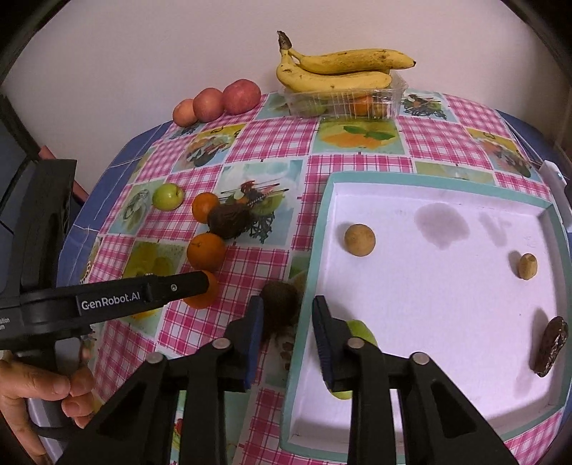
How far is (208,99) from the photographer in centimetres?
35.5

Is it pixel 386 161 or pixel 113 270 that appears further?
pixel 113 270

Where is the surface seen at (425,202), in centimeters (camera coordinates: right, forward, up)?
(13.8, 18.0, 4.3)

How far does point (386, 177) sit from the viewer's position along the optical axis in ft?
0.586

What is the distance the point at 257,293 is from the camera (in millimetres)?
189

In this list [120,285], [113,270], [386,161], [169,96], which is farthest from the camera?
[169,96]

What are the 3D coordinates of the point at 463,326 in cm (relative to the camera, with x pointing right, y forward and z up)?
(14.1, 12.2, -6.3)

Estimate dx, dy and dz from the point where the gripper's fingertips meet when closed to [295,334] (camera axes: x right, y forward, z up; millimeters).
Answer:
(7, 35, -34)

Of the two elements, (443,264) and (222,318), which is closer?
(443,264)

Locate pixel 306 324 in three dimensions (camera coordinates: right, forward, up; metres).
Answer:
(0.014, 0.142, -0.053)

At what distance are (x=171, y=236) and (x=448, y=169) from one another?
344 mm

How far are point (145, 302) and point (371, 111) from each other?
333mm

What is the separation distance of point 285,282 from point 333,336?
107 mm

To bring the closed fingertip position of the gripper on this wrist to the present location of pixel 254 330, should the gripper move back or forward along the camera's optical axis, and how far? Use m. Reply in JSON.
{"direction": "back", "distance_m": 0.041}

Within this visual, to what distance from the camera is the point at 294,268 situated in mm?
192

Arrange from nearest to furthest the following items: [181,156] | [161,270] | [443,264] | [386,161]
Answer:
1. [443,264]
2. [386,161]
3. [161,270]
4. [181,156]

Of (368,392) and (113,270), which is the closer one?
(368,392)

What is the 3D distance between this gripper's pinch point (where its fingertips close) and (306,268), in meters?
0.064

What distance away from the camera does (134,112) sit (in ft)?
1.575

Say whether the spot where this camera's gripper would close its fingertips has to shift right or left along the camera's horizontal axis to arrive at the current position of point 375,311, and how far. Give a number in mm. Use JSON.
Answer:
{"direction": "right", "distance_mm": 68}

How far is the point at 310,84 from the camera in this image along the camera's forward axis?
23.6 cm

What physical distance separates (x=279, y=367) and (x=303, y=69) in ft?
1.247

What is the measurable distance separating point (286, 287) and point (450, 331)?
139 millimetres

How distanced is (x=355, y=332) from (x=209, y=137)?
1.248 feet

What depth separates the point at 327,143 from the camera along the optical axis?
24.9 centimetres

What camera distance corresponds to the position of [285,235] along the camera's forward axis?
8.26 inches

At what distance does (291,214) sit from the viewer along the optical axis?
0.723 feet
